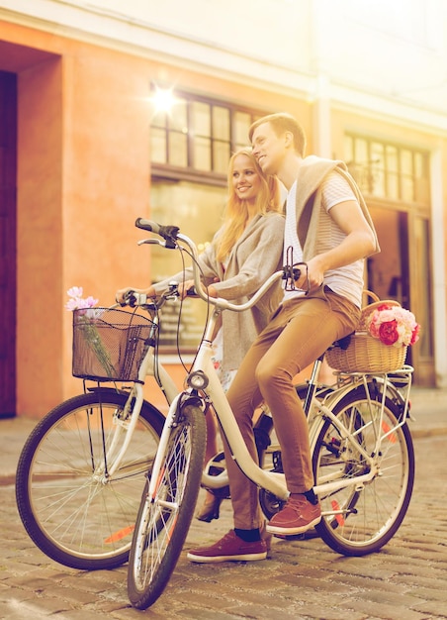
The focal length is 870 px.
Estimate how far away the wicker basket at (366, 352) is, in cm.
380.1
